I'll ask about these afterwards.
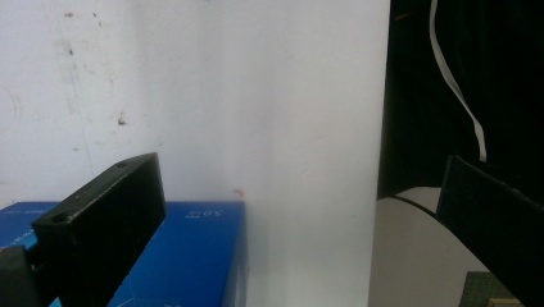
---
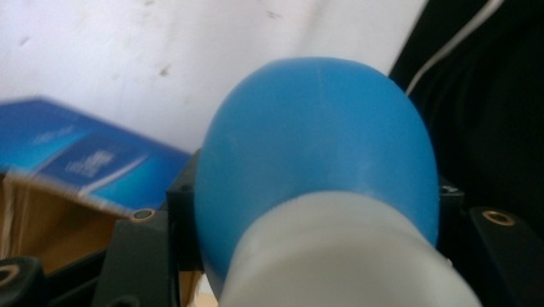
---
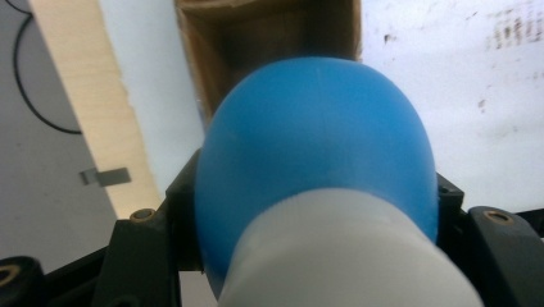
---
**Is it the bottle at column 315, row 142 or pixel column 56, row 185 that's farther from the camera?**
pixel column 56, row 185

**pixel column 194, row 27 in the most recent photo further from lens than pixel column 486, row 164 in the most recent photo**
no

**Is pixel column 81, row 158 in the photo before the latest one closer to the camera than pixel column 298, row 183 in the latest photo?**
no

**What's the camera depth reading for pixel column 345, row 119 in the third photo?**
about 3 inches

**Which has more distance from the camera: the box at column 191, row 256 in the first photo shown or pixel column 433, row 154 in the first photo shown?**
pixel column 433, row 154 in the first photo shown

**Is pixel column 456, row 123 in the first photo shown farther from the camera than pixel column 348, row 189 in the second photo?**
yes

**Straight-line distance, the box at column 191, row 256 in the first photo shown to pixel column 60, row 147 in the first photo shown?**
about 7 inches

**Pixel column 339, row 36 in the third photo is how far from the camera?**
about 7 inches

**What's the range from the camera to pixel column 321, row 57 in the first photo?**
about 10 inches

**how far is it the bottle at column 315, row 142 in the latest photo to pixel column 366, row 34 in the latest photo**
about 11 inches

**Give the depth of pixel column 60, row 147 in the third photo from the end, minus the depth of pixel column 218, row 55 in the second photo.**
-2 inches

